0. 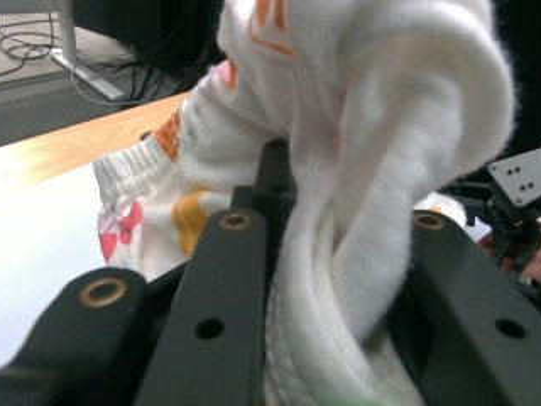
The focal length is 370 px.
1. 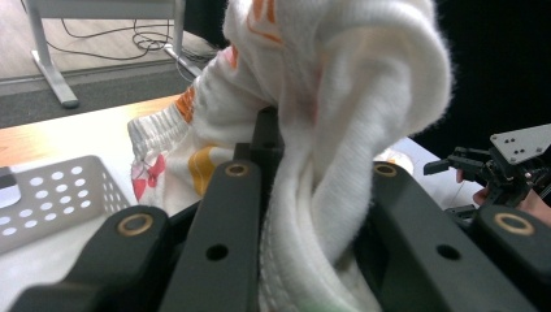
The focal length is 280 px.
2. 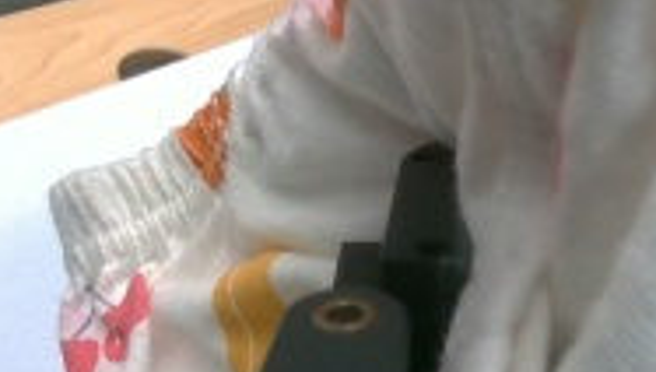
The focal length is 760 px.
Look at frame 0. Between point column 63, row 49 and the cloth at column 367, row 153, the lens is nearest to the cloth at column 367, row 153.
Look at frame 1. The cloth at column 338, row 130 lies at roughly 72 mm from the camera.
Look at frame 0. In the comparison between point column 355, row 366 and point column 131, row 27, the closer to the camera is point column 355, row 366.
